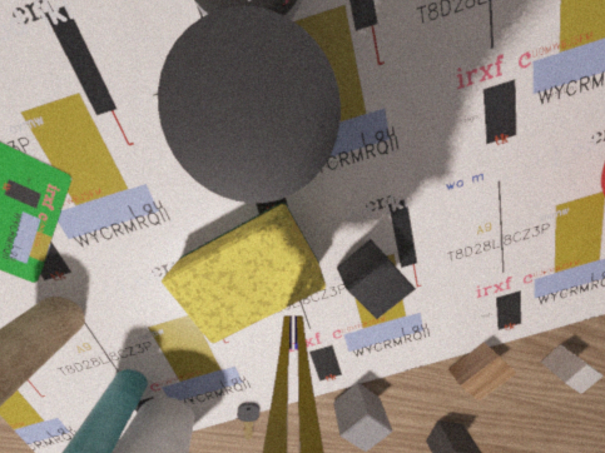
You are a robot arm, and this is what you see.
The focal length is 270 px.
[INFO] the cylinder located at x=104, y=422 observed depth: 17 centimetres.
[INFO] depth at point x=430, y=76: 16 centimetres.
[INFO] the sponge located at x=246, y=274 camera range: 16 centimetres.
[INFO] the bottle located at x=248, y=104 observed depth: 4 centimetres.
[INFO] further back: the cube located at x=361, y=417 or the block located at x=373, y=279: The cube.
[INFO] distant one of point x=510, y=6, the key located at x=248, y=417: The key located at x=248, y=417.
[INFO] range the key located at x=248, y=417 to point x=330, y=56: 29 centimetres.
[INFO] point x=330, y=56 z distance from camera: 16 centimetres.
